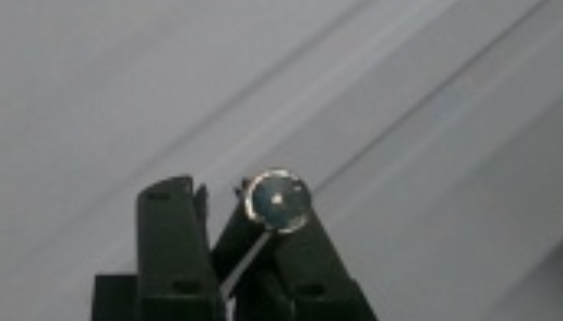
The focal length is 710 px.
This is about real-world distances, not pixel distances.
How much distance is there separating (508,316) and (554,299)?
12mm

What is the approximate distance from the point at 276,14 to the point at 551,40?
0.072m

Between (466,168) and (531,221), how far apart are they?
0.019 metres

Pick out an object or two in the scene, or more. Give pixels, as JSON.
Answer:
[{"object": "small round-headed screw", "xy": [276, 201]}]

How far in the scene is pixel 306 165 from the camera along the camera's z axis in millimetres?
176

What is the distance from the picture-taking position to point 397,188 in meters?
0.177

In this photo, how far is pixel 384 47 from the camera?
0.195 m

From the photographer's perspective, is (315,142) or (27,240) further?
(315,142)

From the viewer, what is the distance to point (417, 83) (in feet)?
0.628

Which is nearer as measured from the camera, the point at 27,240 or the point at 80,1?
the point at 27,240

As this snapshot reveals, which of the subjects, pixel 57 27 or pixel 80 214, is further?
pixel 57 27

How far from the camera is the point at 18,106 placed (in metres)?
0.171

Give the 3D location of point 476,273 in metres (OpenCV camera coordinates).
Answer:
(0.043, 0.026, 0.170)

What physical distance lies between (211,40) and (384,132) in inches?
1.97

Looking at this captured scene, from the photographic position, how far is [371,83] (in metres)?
0.189

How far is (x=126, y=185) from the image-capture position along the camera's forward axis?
166 mm

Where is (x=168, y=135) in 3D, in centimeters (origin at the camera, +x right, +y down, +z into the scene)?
(-2.8, -0.6, 17.4)

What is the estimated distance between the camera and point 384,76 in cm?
19.1
